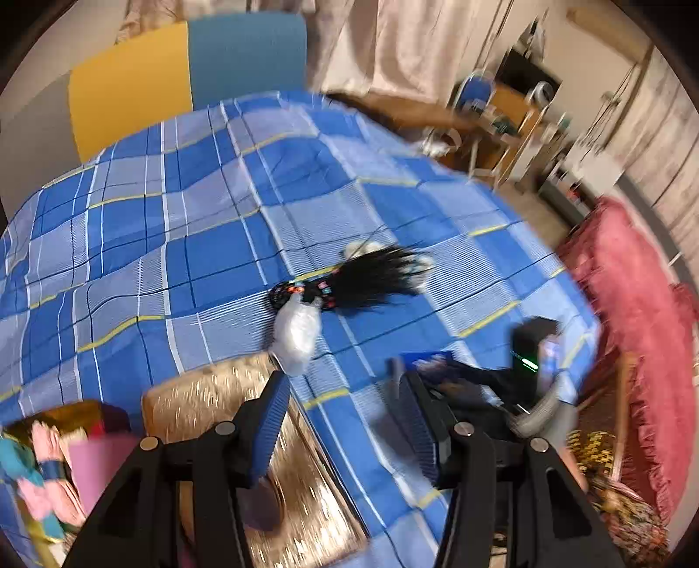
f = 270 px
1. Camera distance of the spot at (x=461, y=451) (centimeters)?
about 6.7 centimeters
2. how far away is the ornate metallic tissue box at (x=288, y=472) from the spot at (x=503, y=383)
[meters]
about 0.229 meters
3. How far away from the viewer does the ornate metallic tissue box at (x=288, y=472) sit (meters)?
about 0.144 meters
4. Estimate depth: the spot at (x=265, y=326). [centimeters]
about 30.6 centimeters
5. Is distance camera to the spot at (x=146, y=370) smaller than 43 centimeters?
yes
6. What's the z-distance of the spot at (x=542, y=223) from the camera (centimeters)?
about 167.7 centimeters
